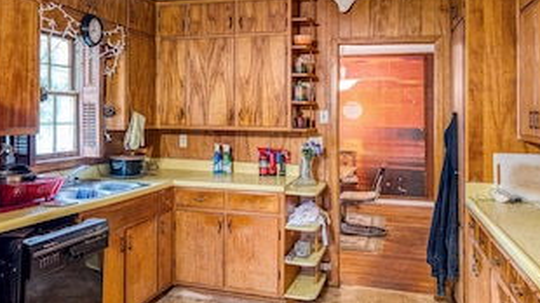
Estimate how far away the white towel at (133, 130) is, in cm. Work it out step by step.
Edge pixels: (135, 111), (134, 151)
True size ≈ 34.0 cm
Size in pixels = √((135 − 134)² + (151 − 111)²) = 40 px
Focal length ≈ 540 px
Depth = focal length × true size / size in pixels = 540 × 34.0 / 40 = 459.0 cm
